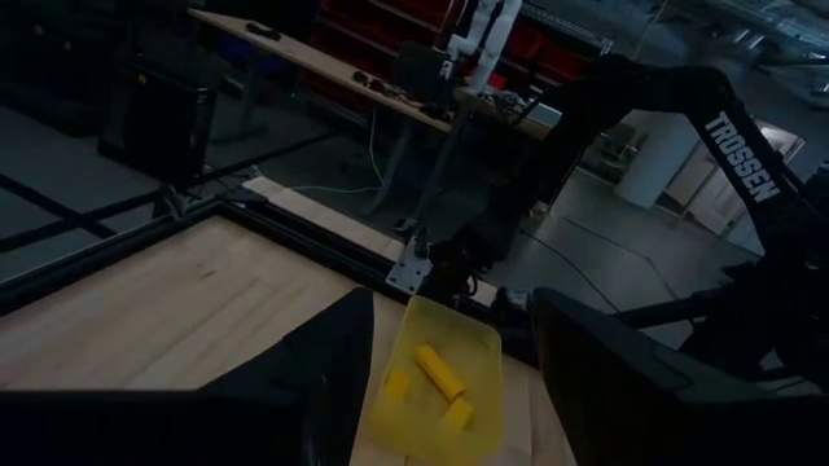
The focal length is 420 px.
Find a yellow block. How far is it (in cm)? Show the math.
Pixel: (430, 361)
Edge pixels: (417, 347), (459, 395)
Size in the image = √((459 - 417)² + (395 - 347)²) = 64 px
True size ≈ 7.9 cm
Depth = focal length · true size / size in the image = 420 · 7.9 / 64 = 51.8 cm
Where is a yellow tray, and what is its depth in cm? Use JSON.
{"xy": [404, 426], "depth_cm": 39.9}
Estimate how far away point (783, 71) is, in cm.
410.7
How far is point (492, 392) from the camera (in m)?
0.454
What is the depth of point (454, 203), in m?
3.200
